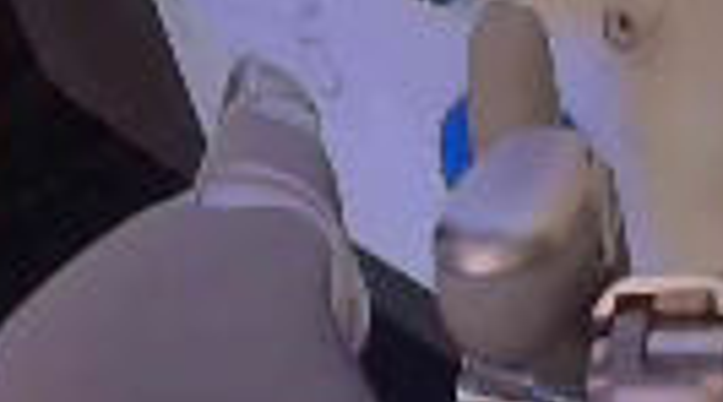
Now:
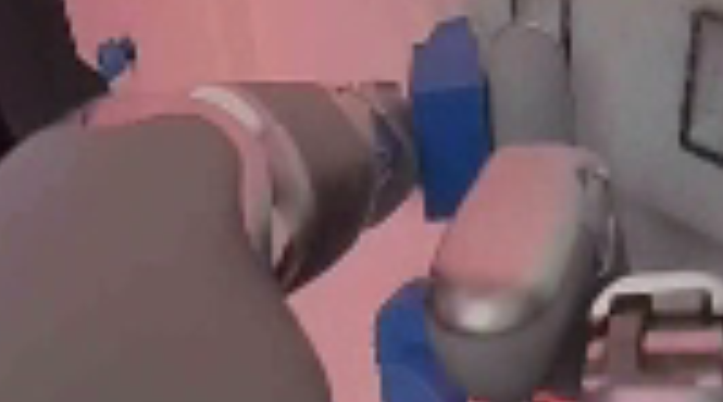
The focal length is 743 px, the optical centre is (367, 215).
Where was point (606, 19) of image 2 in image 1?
out of view
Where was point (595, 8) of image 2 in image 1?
out of view
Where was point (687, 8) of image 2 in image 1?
out of view
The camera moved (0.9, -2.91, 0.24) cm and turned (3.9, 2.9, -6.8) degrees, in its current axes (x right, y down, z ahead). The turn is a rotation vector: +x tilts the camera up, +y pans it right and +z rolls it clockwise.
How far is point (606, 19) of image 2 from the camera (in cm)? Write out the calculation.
Match in image 1: out of view, so can't triangulate
Estimated depth ≈ 13.0 cm
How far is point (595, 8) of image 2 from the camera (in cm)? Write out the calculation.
Match in image 1: out of view, so can't triangulate
Estimated depth ≈ 13.1 cm
